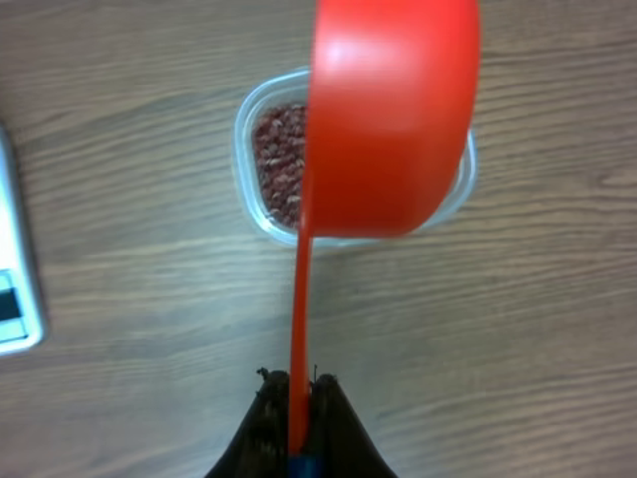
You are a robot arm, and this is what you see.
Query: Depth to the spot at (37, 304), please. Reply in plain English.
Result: From the viewpoint of this photo, the spot at (37, 304) is 33.3 centimetres away.
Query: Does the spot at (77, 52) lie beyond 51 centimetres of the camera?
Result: nope
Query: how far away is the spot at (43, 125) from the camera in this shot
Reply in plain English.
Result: Along the camera's viewing axis, the spot at (43, 125) is 34.4 centimetres out.
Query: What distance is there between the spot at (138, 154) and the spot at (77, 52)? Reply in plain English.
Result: The vector from the spot at (138, 154) to the spot at (77, 52) has a length of 9.8 centimetres.
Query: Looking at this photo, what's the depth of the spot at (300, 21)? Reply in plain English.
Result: From the lens, the spot at (300, 21) is about 35.8 centimetres away.
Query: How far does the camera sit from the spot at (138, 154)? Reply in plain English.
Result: The depth of the spot at (138, 154) is 34.9 centimetres.
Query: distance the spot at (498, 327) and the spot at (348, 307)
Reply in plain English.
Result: The actual distance between the spot at (498, 327) and the spot at (348, 307) is close to 12.9 centimetres.
